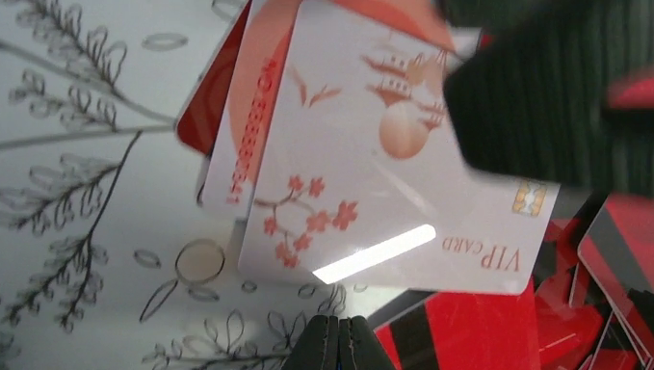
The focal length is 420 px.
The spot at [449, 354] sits 4.5 inches from the camera.
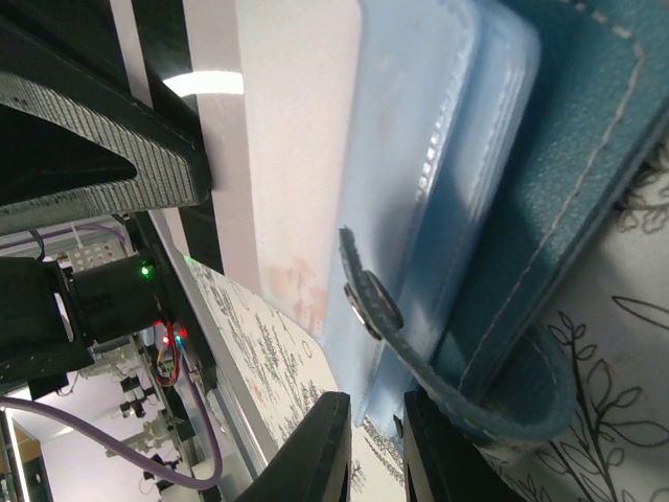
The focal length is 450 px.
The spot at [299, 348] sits 6.5 inches from the camera.
